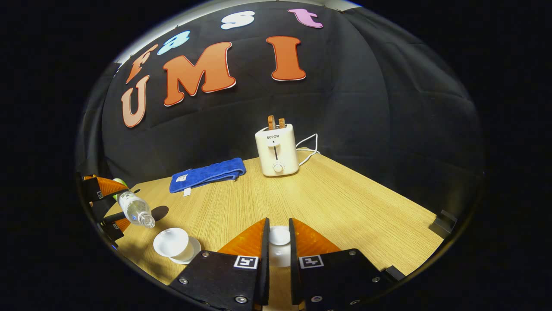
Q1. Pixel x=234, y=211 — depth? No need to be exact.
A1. 33 centimeters.

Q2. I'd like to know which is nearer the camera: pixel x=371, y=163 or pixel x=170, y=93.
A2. Pixel x=170, y=93.

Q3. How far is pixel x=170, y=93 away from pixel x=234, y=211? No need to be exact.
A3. 71 centimeters.

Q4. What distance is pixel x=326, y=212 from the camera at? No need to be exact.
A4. 26 centimeters.

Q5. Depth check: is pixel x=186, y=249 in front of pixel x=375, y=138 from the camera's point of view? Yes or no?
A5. Yes.

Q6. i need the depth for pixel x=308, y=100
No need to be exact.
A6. 68 centimeters.

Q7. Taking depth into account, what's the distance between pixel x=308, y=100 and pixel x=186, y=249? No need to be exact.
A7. 81 centimeters.

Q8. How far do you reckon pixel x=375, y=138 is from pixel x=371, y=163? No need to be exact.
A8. 16 centimeters.

